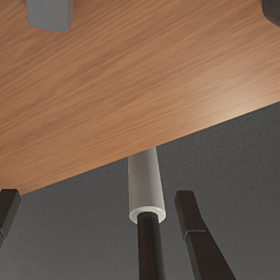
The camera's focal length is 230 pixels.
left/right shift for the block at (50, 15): left by 6cm
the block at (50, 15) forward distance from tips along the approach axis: 20cm
